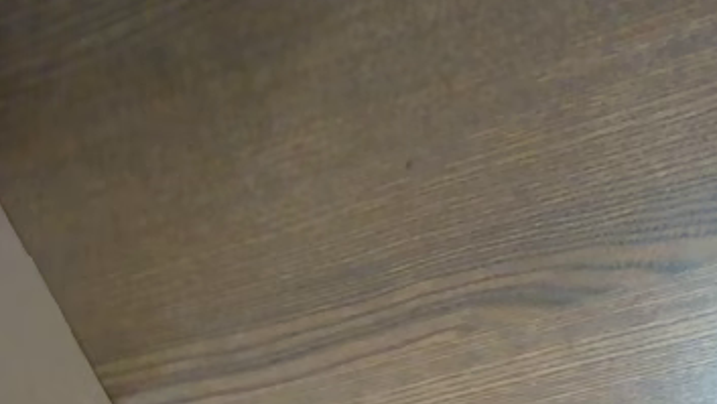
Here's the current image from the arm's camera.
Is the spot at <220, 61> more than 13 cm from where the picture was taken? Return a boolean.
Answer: True
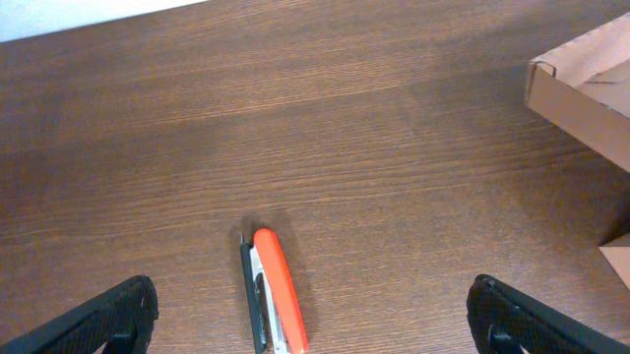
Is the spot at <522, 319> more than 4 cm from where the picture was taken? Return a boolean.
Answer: True
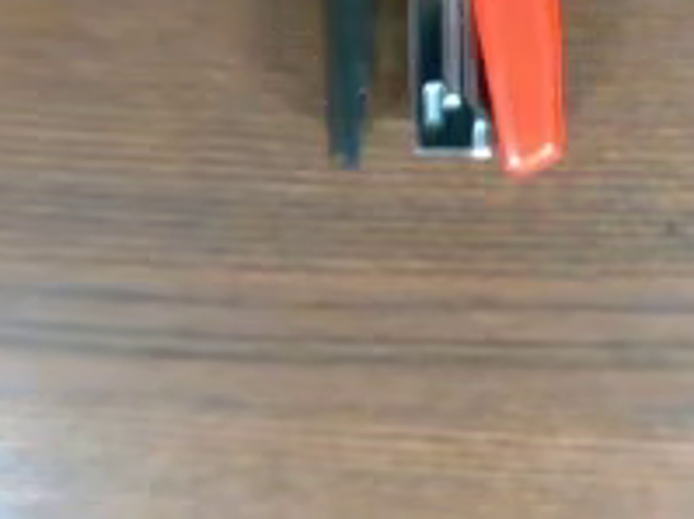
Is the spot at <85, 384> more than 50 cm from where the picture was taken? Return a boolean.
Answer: False
